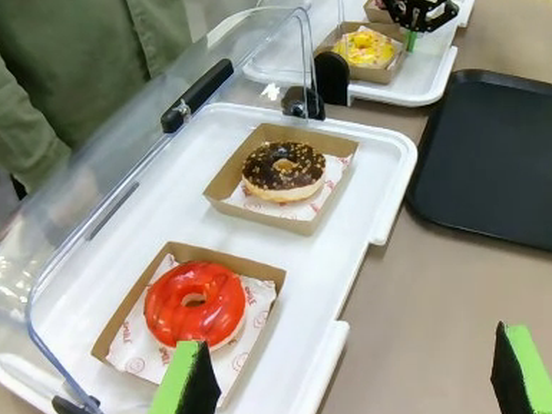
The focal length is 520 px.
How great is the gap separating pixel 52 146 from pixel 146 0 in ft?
0.772

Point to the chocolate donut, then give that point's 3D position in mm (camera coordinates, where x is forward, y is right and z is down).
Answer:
[283,166], at (580, 8, -45)

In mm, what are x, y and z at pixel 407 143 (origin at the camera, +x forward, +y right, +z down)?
(599, 157, -76)

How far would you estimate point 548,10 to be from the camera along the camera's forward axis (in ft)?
3.016

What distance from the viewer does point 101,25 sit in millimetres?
596

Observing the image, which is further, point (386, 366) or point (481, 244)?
point (481, 244)

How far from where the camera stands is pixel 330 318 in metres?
0.447

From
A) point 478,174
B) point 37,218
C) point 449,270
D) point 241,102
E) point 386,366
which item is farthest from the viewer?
point 241,102

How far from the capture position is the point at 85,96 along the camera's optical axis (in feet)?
2.071

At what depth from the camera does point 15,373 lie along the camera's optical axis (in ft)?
1.398

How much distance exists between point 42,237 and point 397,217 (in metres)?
0.362

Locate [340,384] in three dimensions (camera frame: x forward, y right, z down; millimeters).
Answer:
(416, 53, 150)

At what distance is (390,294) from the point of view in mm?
476

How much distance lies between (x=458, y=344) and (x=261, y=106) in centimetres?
43.5

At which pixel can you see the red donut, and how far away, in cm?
(195, 301), 45.8 cm

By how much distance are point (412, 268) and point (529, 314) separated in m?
0.124

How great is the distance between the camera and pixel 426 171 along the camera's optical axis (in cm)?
59.3

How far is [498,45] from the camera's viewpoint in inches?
32.02

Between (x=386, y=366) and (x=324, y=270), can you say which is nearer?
(x=386, y=366)
